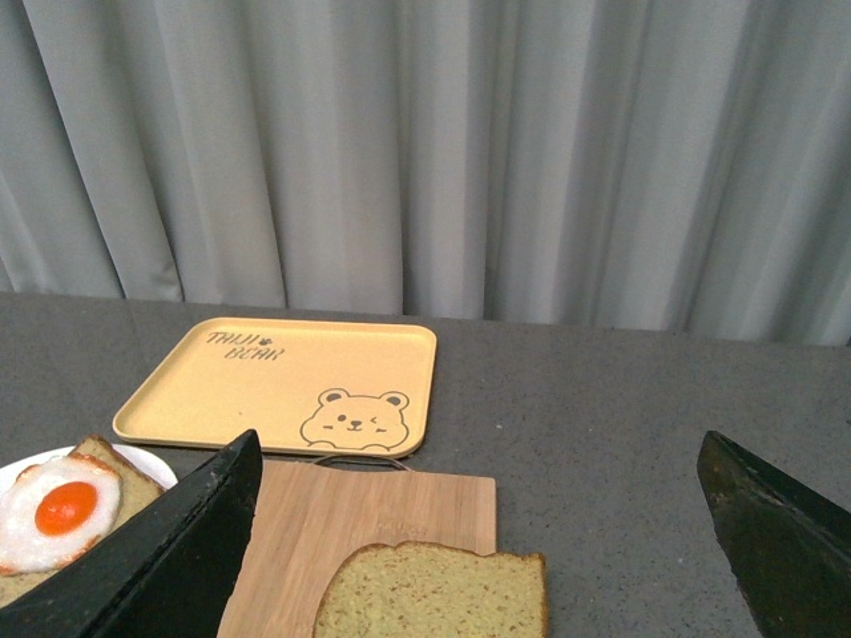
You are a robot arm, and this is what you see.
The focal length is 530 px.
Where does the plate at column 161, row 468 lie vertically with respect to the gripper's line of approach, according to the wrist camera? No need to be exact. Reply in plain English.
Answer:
Looks like 253 mm down.
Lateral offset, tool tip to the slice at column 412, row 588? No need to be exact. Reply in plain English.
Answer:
About 17 mm left.
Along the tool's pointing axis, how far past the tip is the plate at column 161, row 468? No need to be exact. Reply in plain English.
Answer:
243 mm forward.
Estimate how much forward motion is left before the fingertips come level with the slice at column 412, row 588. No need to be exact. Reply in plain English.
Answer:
140 mm ahead.
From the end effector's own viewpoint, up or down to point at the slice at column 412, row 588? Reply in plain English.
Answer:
The gripper should go down.
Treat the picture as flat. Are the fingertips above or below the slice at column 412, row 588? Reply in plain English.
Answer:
The fingertips appear above the slice at column 412, row 588 in the picture.
